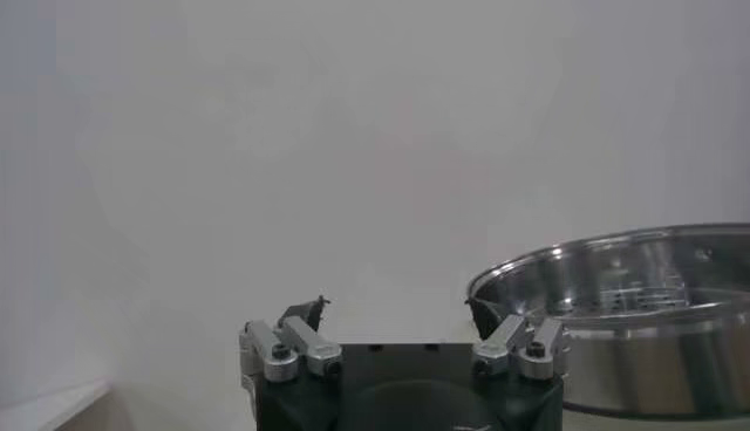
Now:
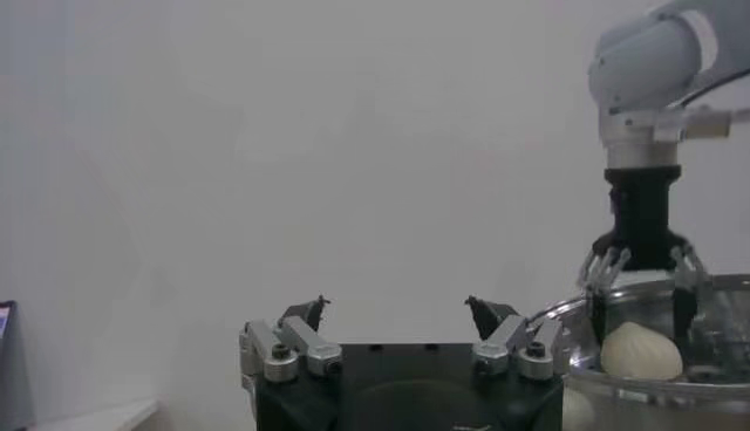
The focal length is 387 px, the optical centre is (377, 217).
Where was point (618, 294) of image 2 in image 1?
[559, 251]
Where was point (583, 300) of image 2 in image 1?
[527, 258]
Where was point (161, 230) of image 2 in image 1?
[102, 206]
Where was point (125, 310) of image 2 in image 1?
[68, 292]
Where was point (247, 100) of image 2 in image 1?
[190, 67]
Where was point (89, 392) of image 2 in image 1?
[32, 379]
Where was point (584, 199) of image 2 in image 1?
[530, 165]
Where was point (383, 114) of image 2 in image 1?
[333, 82]
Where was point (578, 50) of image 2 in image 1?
[524, 19]
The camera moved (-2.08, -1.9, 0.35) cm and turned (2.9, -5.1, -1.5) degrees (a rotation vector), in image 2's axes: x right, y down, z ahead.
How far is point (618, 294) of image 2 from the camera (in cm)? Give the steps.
In image 1: (559, 251)
Lens distortion: small
Corrected for the turn = (559, 251) rotated by (-2.9, 5.1, 1.5) degrees = (603, 278)
Disparity in y = 278 − 294 = -16 px
Pixels from centre = 278 − 217 = 61 px
Depth = (focal length × move down − pixels from centre × move ahead) ÷ disparity = (387 × (-1.9) − 61 × 0.35) ÷ (-16) = (-735.3 − 21.35) ÷ (-16) = -756.65 ÷ (-16) = 47.3 cm
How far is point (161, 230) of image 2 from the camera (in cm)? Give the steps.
In image 1: (102, 206)
Lens distortion: small
Corrected for the turn = (102, 206) rotated by (-2.9, 5.1, 1.5) degrees = (151, 219)
Disparity in y = 219 − 230 = -11 px
Pixels from centre = 219 − 217 = 2 px
Depth = (focal length × move down − pixels from centre × move ahead) ÷ disparity = (387 × (-1.9) − 2 × 0.35) ÷ (-11) = (-735.3 − 0.7) ÷ (-11) = -736 ÷ (-11) = 66.9 cm
